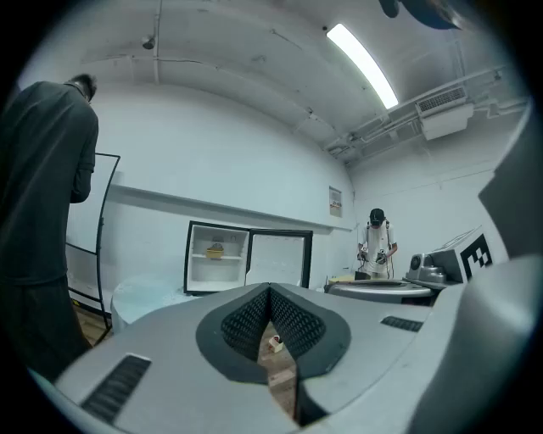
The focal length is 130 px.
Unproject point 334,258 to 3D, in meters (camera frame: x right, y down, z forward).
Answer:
(1.146, 0.760, 2.148)

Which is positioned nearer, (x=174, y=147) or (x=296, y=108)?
(x=174, y=147)

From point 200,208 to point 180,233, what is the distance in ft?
1.05

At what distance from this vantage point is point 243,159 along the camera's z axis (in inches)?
56.11

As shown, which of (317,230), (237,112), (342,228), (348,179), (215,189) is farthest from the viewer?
(348,179)

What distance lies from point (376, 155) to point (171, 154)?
11.401 ft

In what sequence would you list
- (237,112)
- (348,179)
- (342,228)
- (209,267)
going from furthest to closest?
(348,179), (342,228), (237,112), (209,267)

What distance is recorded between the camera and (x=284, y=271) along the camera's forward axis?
693mm

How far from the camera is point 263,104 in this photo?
1510 mm

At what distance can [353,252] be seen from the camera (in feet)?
8.23

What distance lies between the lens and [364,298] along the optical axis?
0.287ft

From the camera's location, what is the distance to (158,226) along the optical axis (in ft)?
3.19

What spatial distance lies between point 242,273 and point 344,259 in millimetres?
2193

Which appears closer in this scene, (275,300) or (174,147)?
(275,300)

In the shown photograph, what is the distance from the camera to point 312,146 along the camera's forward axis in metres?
2.11

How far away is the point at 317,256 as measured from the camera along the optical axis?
6.333ft

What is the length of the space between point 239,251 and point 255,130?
1553mm

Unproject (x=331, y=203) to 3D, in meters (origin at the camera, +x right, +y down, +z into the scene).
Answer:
(1.073, -0.265, 2.189)

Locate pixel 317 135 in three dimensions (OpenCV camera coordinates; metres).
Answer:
(0.824, -1.491, 2.006)

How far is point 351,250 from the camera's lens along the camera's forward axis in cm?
246.8

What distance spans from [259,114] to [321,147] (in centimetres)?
132.8

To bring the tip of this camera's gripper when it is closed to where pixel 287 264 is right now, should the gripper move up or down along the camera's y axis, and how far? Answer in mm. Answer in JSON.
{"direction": "down", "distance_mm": 210}

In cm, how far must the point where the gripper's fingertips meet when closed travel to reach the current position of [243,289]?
3.5

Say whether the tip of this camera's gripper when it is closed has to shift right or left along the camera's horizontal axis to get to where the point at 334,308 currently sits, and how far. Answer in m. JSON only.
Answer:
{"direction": "right", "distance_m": 0.026}

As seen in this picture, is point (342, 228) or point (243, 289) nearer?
point (243, 289)

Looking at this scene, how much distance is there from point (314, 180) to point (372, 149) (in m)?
1.63

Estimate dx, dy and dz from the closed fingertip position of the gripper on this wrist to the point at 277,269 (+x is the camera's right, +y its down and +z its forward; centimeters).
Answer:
(2.1, 24.9, 60.8)
